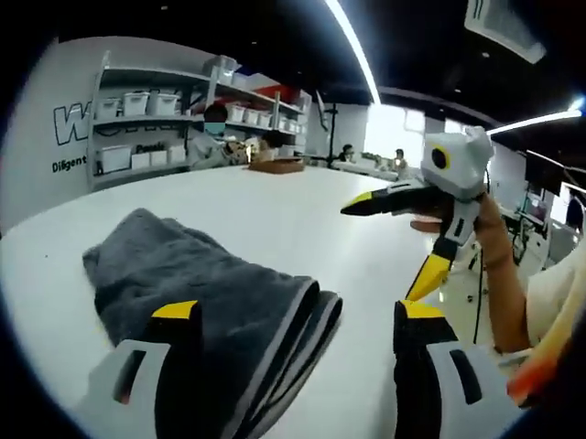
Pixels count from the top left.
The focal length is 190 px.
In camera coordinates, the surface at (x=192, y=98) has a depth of 2.16 metres.
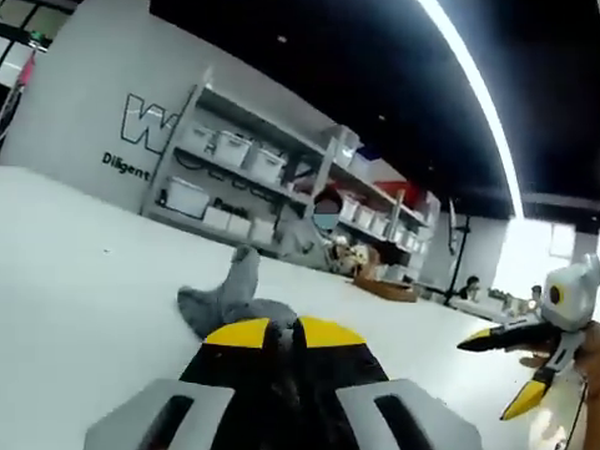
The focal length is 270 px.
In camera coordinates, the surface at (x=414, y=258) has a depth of 4.43 metres.
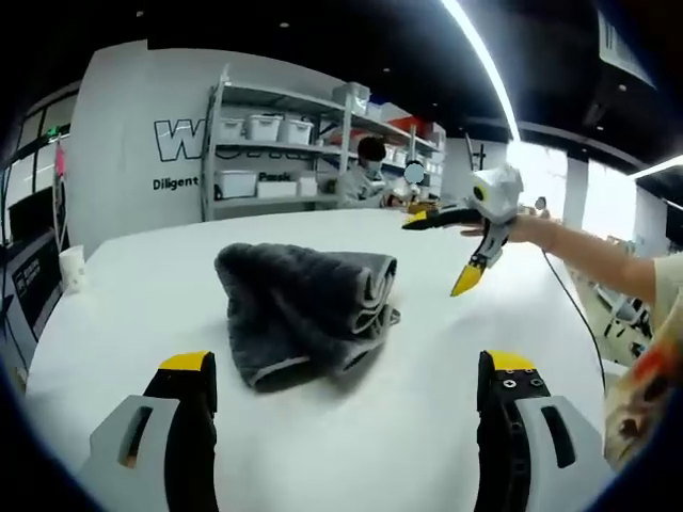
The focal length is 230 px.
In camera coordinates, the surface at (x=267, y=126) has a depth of 1.74 metres.
